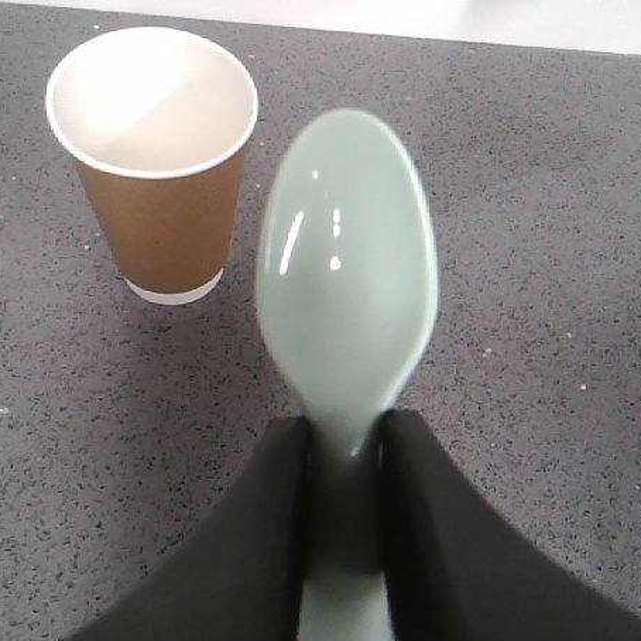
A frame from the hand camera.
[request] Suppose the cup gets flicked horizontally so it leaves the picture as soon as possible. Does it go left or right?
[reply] Left
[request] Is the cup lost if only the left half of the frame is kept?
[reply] No
